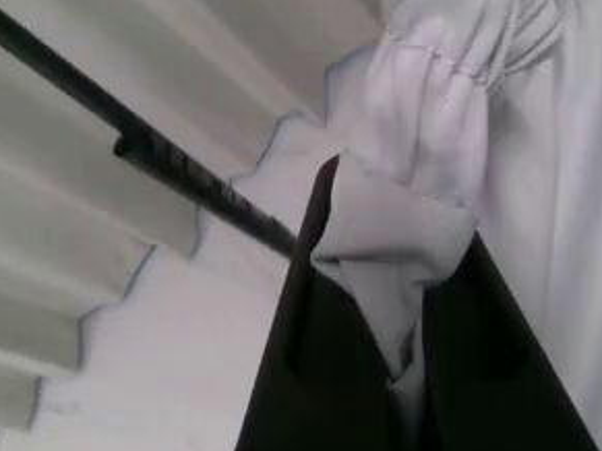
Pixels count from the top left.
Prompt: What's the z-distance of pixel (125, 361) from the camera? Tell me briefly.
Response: From where the picture was taken, pixel (125, 361) is about 151.6 centimetres away.

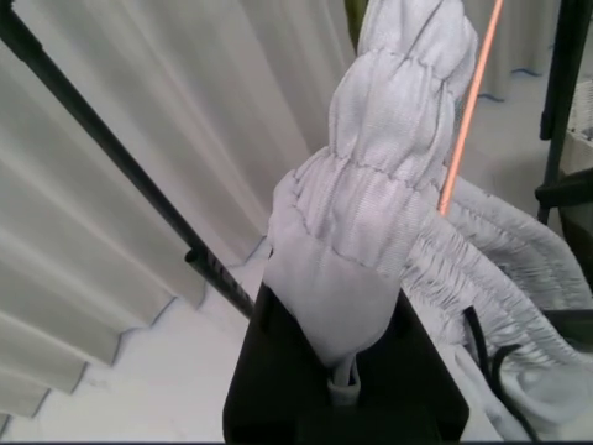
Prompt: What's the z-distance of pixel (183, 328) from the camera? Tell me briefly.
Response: From where the picture was taken, pixel (183, 328) is about 146.5 centimetres away.

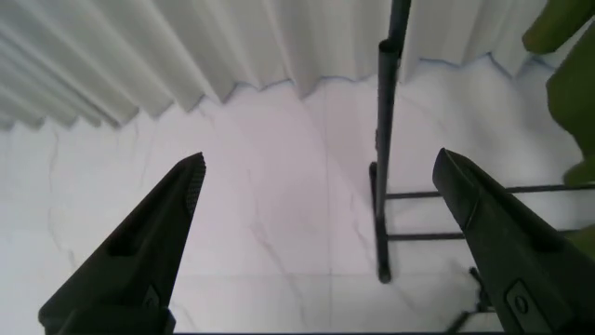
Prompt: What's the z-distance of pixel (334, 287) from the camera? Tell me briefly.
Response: From where the picture was taken, pixel (334, 287) is about 97.2 centimetres away.

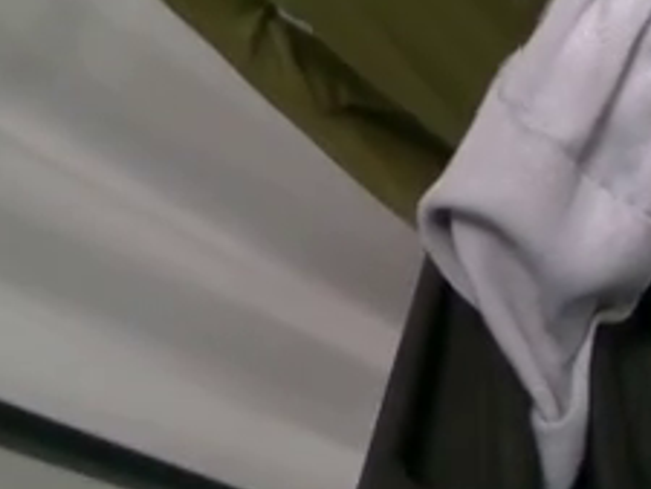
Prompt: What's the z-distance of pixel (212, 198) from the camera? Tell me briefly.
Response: From where the picture was taken, pixel (212, 198) is about 114.7 centimetres away.

